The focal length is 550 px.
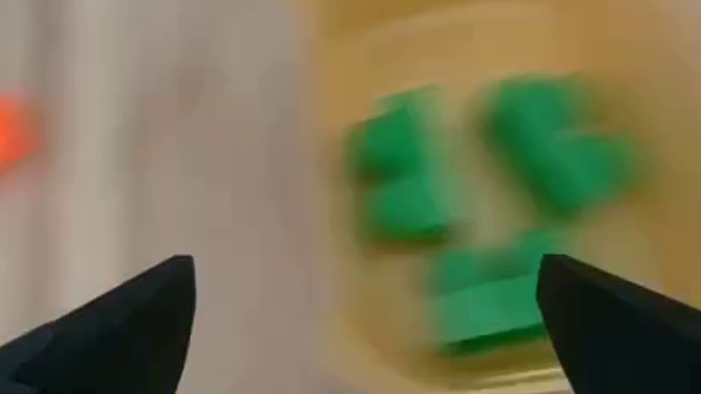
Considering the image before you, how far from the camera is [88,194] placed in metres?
0.27

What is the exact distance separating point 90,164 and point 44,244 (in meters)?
0.05

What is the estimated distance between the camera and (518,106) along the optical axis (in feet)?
0.74

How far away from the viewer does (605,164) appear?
8.65 inches

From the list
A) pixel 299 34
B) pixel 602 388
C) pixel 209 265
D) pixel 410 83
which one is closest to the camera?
pixel 602 388

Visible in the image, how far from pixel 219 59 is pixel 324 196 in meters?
0.10

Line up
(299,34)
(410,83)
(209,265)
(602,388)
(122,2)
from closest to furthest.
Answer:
(602,388)
(209,265)
(410,83)
(299,34)
(122,2)

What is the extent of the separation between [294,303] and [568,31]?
0.585 feet

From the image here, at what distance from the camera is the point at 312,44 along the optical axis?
0.26 meters

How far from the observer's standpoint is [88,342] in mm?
66

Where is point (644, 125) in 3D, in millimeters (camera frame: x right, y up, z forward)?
(111, 27, 212)

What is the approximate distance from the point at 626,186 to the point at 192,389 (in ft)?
0.65

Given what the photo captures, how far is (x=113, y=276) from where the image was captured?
0.25 meters

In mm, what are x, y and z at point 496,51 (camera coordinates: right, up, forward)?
(71, 72, 271)

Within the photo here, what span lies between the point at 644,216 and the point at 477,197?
6.4 centimetres

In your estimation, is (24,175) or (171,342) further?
(24,175)

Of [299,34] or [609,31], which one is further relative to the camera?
[299,34]

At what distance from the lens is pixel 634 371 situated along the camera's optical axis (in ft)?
0.27

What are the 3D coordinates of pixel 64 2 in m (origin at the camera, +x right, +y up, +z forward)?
(-0.176, 0.120, 0.318)

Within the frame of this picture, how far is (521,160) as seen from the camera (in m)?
0.23

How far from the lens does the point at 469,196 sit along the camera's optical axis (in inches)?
9.66

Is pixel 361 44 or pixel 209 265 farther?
pixel 361 44

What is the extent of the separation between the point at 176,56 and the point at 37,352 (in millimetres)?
257
